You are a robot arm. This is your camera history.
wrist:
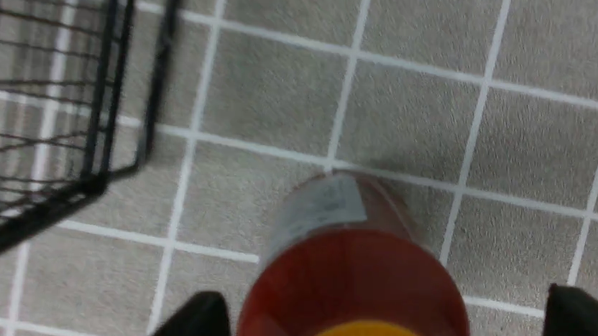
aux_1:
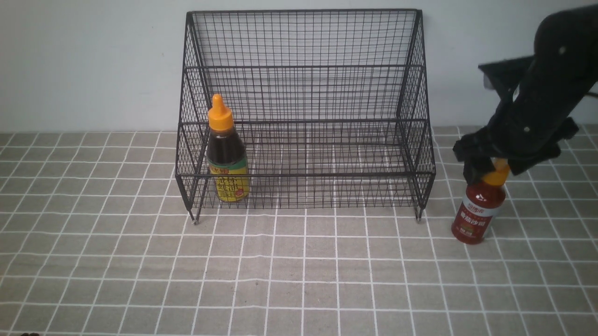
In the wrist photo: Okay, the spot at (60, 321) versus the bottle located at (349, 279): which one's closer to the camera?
bottle located at (349, 279)
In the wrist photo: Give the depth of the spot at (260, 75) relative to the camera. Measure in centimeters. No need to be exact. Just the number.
23
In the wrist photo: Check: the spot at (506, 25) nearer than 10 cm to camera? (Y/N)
N.
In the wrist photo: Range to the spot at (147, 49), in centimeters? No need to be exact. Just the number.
23
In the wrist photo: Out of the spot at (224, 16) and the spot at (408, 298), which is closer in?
spot at (408, 298)
